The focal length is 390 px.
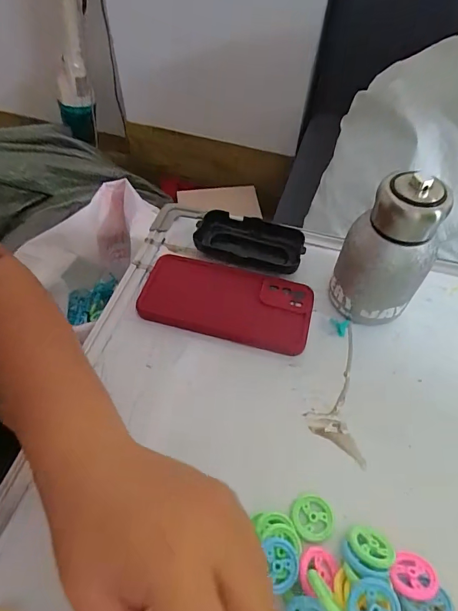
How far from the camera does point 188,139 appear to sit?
110.0 cm

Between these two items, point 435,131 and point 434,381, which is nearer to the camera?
point 434,381

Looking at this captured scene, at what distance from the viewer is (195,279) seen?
1.266 feet

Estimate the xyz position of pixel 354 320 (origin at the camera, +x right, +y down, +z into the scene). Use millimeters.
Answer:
(118, 14, 370)

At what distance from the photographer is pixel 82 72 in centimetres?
109.3

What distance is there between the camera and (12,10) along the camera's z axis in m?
0.80

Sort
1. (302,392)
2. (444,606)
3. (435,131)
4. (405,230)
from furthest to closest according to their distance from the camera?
1. (435,131)
2. (302,392)
3. (405,230)
4. (444,606)

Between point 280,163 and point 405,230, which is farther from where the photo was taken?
point 280,163

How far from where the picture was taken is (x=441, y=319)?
1.228 ft

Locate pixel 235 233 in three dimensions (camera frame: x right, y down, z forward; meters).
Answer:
(0.007, -0.078, 0.424)

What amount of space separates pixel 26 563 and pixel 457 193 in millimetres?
633

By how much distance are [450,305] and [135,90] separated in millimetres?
1040

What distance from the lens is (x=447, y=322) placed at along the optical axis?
0.37 metres

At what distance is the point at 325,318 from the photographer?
376mm

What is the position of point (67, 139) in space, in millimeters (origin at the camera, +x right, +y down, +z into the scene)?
(-464, -476, 1126)

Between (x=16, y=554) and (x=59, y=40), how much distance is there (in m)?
1.19

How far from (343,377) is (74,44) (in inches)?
44.30

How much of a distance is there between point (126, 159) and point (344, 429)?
4.128ft

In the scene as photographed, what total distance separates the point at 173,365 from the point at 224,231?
0.16m

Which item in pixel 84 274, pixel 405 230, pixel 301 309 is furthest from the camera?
pixel 84 274

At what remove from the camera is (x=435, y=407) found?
379 millimetres

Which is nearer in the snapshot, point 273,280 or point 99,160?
point 273,280

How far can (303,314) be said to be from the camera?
365mm
